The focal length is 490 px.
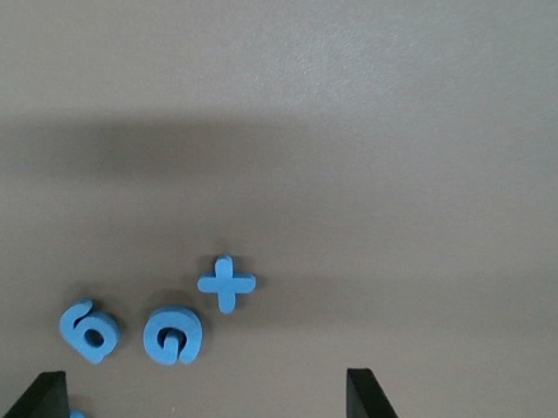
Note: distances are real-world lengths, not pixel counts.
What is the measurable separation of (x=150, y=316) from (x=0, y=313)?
3.29 inches

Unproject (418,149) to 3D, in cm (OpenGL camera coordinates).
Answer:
(6.9, 3.0, -25.0)

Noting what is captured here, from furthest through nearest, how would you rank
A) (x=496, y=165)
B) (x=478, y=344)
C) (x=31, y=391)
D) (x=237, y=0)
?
(x=478, y=344)
(x=496, y=165)
(x=237, y=0)
(x=31, y=391)

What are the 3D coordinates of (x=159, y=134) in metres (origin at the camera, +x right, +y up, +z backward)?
(-0.060, 0.037, -0.242)

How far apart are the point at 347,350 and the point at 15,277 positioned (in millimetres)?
184

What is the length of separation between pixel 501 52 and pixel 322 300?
0.495 feet

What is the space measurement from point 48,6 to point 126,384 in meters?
0.20

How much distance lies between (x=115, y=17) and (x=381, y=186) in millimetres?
155

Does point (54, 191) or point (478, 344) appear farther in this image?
point (478, 344)

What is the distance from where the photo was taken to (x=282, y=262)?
260mm

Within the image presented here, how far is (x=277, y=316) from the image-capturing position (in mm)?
266

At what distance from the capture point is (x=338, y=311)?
26.7 cm

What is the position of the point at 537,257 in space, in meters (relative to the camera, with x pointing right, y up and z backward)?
(0.134, -0.025, -0.266)

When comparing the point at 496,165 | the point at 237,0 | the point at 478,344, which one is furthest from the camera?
the point at 478,344

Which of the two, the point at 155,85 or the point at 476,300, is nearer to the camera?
the point at 155,85

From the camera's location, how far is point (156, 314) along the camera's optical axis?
256mm

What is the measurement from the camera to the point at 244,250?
257mm

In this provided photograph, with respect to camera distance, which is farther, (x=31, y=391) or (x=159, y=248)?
(x=159, y=248)

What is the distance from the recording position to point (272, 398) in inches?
10.89

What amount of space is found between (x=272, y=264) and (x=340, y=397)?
0.09 meters

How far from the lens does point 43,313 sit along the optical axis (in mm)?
259

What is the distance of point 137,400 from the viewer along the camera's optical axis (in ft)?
0.90

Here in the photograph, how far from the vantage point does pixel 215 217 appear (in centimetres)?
25.3
